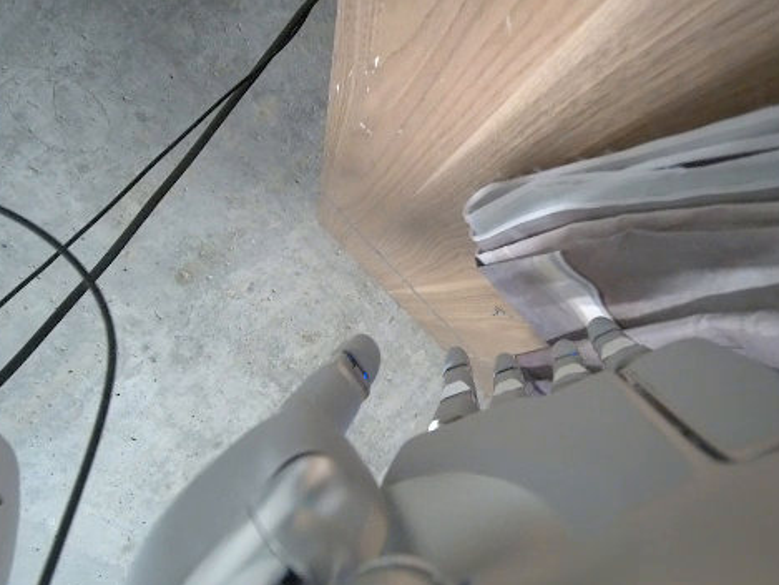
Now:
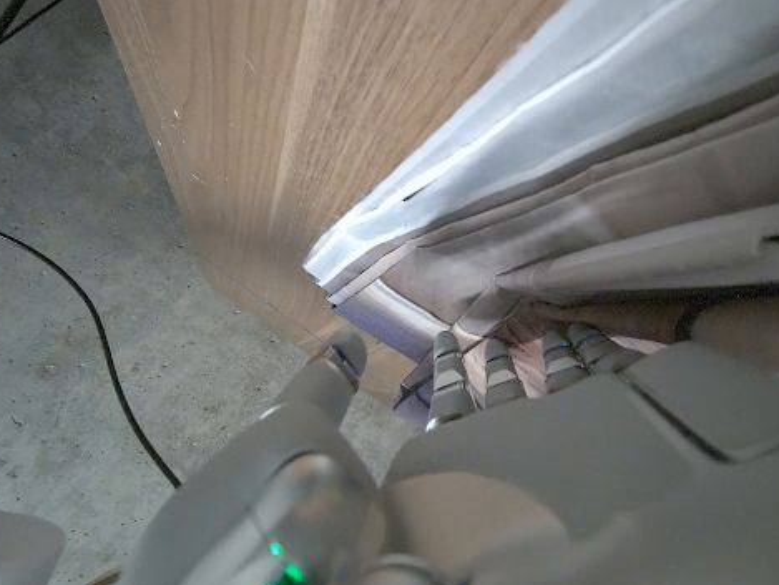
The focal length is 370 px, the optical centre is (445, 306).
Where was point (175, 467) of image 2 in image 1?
[273, 382]
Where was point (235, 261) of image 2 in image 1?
[361, 208]
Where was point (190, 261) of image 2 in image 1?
[303, 197]
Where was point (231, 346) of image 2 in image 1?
[330, 283]
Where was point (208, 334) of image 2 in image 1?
[312, 268]
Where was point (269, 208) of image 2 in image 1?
[436, 168]
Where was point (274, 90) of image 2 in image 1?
[524, 53]
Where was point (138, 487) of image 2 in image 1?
[244, 392]
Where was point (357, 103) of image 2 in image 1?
[639, 81]
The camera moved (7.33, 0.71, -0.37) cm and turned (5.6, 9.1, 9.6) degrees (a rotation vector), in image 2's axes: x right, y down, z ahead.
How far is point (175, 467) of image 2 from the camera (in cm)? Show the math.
Match in image 1: (273, 382)
Lens distortion: small, but non-square pixels can throw off triangulation
Estimated depth ≈ 75.9 cm
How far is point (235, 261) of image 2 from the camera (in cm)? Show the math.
Match in image 1: (361, 208)
Lens distortion: small, but non-square pixels can throw off triangulation
Estimated depth ≈ 50.2 cm
